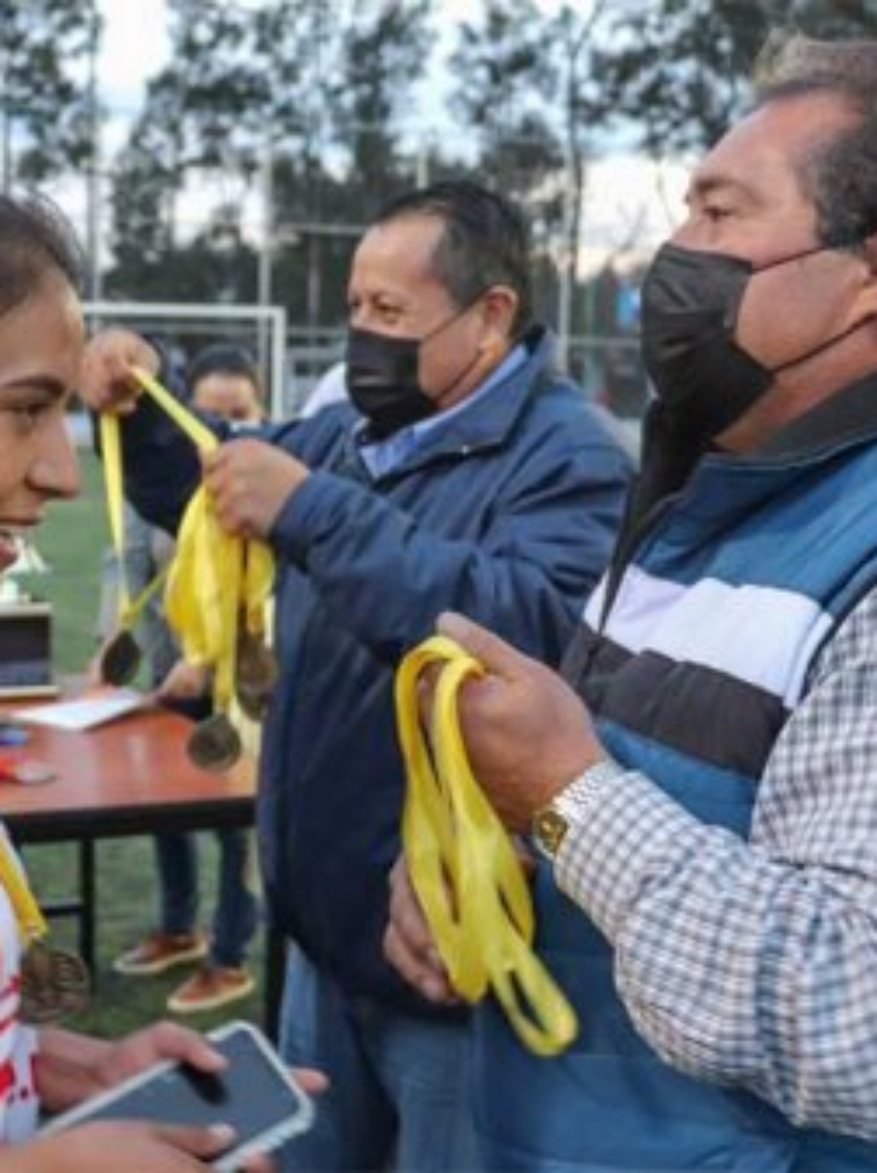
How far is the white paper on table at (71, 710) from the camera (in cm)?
465.6
